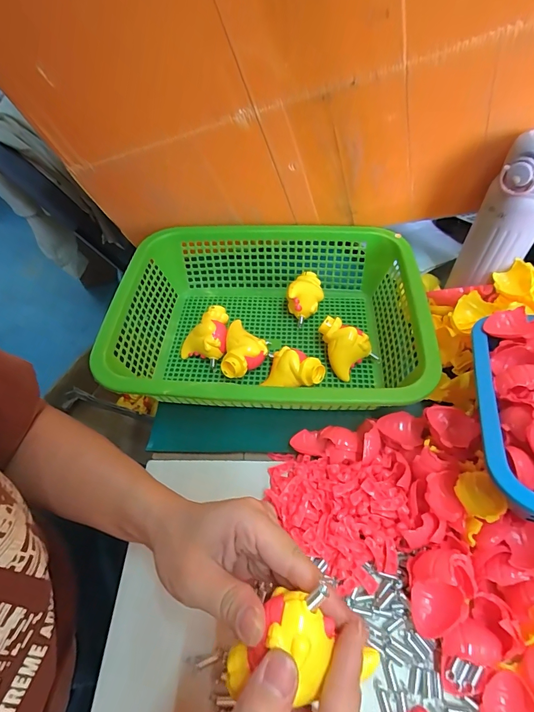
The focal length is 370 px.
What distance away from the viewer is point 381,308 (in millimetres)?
492

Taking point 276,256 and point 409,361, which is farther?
point 276,256

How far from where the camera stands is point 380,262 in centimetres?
50.1

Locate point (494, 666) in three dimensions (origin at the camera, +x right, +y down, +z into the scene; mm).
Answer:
(172, 236, 281)

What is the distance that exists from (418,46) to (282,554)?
46.4 centimetres

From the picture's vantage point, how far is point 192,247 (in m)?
0.512

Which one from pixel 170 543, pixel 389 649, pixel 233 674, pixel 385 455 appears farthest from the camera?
pixel 385 455

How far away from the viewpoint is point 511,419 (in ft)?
0.967

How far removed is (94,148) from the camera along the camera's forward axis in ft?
1.499

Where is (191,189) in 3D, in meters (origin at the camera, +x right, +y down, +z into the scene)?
(-0.102, -0.223, 0.495)

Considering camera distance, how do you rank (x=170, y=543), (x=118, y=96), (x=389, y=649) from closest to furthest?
(x=170, y=543) < (x=389, y=649) < (x=118, y=96)

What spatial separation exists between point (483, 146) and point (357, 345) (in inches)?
10.26

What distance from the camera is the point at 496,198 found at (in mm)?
391

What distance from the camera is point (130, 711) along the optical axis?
28.9cm

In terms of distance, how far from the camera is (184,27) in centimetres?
33.7

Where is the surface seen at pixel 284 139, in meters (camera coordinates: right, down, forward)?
(0.020, -0.236, 0.403)

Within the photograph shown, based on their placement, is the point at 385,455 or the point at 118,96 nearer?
the point at 385,455

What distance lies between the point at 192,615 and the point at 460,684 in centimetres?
21.2

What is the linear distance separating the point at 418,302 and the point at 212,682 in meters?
0.404

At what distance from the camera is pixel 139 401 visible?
1.147m

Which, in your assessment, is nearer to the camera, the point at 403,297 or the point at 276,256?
the point at 403,297

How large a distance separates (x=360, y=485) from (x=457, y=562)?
0.304ft

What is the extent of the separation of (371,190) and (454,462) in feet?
1.090
